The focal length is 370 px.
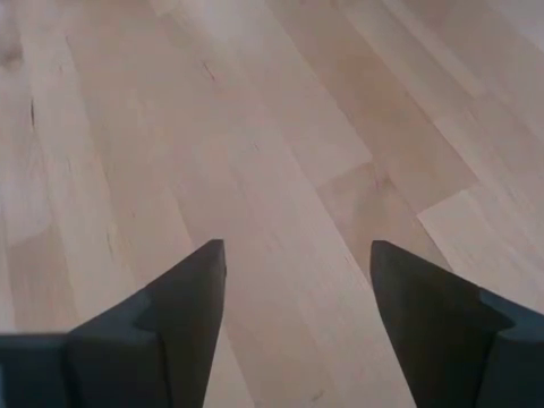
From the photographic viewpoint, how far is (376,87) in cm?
27.0

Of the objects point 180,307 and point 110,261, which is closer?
point 180,307

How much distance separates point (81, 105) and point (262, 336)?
0.824ft

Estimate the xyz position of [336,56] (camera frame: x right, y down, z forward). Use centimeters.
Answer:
(5.0, -11.5, 28.8)

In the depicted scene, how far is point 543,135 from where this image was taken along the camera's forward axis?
0.235 metres

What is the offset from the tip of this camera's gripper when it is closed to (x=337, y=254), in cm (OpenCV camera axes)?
(3.2, 1.3, 12.0)

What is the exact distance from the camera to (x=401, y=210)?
9.16 inches

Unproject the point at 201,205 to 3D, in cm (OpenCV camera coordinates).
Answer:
(-5.0, 0.1, 26.0)

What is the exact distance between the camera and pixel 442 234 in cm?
22.3

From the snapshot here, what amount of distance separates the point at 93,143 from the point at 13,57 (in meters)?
0.163

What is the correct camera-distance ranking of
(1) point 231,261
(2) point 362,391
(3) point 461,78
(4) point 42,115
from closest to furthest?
(2) point 362,391 < (1) point 231,261 < (3) point 461,78 < (4) point 42,115

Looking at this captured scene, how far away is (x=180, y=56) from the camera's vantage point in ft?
1.046

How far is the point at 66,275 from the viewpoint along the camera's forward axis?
0.257 meters

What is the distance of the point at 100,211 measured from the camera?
0.895 feet

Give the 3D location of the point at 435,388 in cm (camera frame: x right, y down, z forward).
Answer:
(3.4, 3.8, 7.6)

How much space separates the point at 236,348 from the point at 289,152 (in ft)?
0.442

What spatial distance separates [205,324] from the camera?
0.089 metres

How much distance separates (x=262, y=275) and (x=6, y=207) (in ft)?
0.724

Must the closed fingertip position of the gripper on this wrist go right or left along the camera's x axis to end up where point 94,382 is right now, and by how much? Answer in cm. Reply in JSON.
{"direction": "left", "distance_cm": 2.7}

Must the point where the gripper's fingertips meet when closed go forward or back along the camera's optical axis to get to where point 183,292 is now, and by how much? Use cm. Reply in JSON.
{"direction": "back", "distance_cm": 3.7}

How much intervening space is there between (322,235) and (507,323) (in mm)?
173

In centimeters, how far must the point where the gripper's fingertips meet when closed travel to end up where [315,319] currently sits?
12.0

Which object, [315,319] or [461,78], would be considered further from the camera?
[461,78]

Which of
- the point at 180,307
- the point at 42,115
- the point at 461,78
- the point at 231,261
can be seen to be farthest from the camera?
the point at 42,115

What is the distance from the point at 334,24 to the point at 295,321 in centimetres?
23.4

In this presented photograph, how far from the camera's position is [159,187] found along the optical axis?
0.271m
